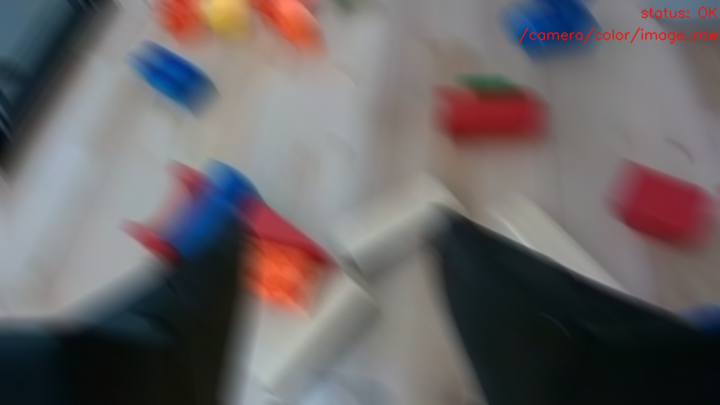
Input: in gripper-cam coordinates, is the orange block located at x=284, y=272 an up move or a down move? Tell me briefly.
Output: Needs to go down.
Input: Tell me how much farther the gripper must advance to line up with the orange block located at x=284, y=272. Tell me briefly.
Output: It's 13.9 centimeters.
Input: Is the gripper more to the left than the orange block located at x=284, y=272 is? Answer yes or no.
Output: No
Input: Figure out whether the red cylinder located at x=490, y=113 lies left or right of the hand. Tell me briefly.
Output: Confirmed: right.
